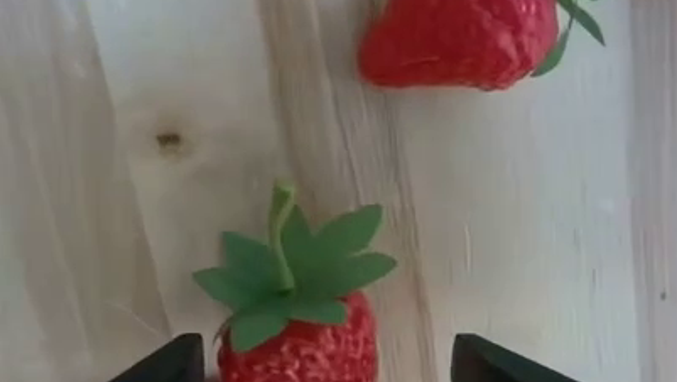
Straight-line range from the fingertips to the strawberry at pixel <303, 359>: 0.9 centimeters.
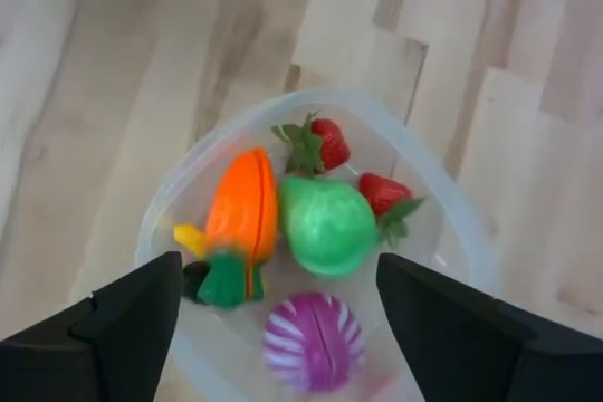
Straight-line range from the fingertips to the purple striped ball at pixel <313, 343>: 10.0 centimeters.
